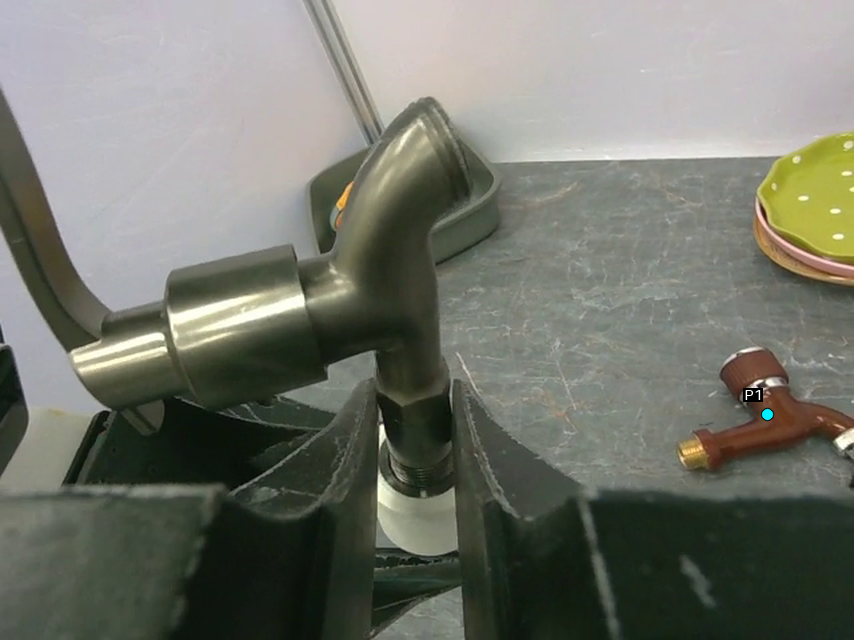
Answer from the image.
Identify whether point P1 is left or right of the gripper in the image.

right

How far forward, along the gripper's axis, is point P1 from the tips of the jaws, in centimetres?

9.3

